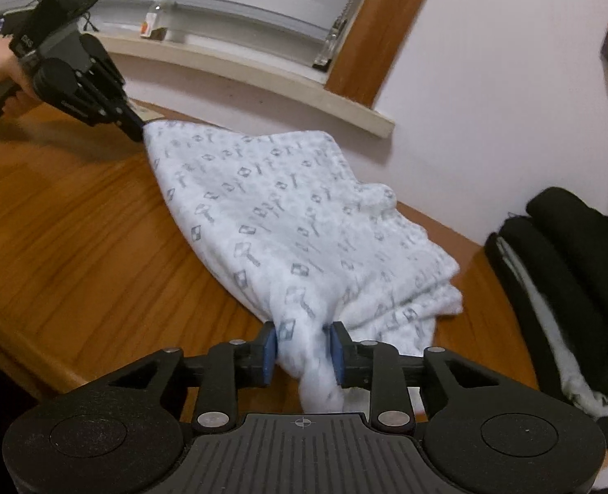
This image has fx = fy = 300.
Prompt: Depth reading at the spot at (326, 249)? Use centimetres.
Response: Close to 20.2cm.

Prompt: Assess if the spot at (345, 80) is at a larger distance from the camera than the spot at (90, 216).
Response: Yes.

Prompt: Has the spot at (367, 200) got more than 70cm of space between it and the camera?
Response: No.

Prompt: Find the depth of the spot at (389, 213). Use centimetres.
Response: About 30.3cm.

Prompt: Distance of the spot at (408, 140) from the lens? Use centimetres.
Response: Roughly 40.7cm from the viewpoint.

